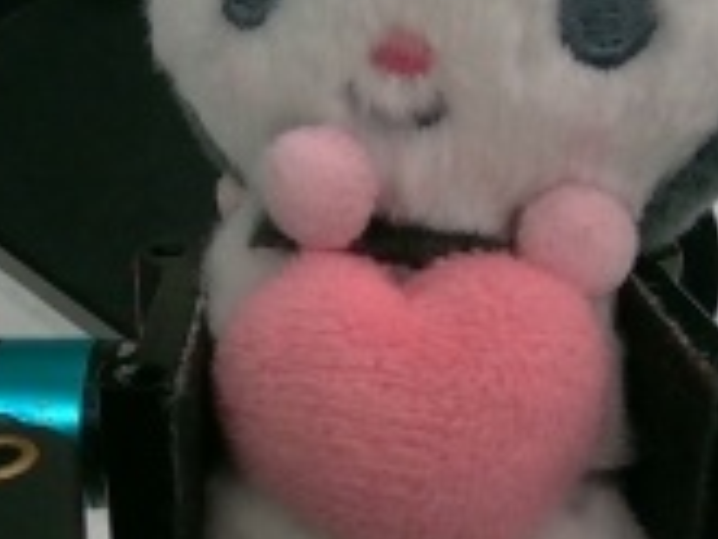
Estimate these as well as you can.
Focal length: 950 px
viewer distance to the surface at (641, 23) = 7.5 cm
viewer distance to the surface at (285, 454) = 7.8 cm
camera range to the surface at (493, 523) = 7.8 cm
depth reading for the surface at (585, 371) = 8.1 cm
